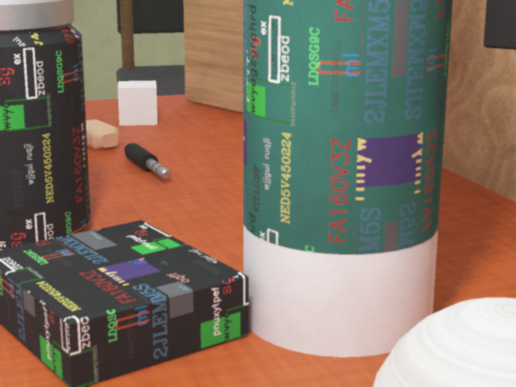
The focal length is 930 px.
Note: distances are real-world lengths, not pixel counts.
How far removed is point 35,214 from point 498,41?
0.22 meters

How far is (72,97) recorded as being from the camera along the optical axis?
1.444 feet

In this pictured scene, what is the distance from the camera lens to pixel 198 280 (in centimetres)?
34.5

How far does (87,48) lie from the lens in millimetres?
3917

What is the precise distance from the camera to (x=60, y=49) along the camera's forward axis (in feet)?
1.40

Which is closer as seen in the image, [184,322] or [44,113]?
[184,322]

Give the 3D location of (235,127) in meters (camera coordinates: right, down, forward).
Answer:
(-0.017, -0.049, 0.704)

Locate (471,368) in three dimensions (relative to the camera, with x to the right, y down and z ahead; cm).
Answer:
(4.7, 3.9, 20.7)

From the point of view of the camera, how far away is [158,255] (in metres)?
0.37

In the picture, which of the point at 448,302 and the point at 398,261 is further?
the point at 448,302

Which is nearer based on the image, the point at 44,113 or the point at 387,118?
the point at 387,118

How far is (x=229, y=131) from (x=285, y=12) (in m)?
0.38

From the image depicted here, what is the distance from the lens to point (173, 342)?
13.28 inches

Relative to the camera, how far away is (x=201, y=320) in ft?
1.12

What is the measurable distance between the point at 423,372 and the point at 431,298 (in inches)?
5.92

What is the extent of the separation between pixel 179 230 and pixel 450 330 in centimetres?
27.4

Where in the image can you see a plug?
(101, 135)

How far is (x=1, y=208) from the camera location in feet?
1.41
